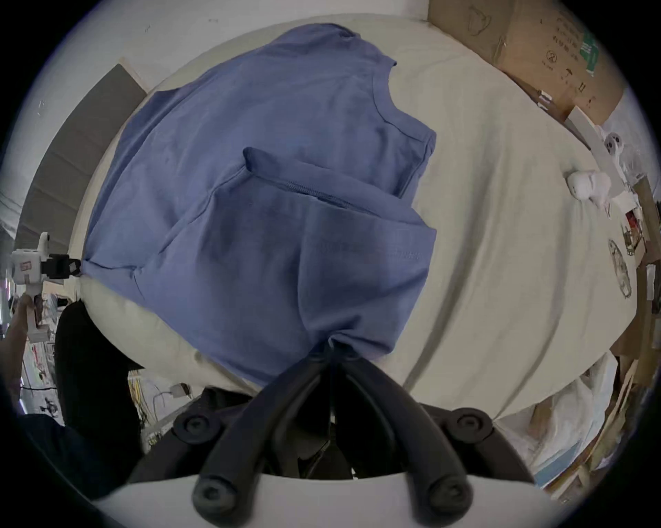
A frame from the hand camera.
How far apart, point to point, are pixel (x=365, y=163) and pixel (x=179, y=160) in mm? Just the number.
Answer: 182
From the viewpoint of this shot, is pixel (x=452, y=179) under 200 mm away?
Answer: yes
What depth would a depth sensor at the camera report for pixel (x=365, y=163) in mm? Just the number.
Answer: 131
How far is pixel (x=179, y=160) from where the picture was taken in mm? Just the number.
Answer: 141
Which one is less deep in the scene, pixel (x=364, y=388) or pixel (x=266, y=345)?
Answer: pixel (x=364, y=388)
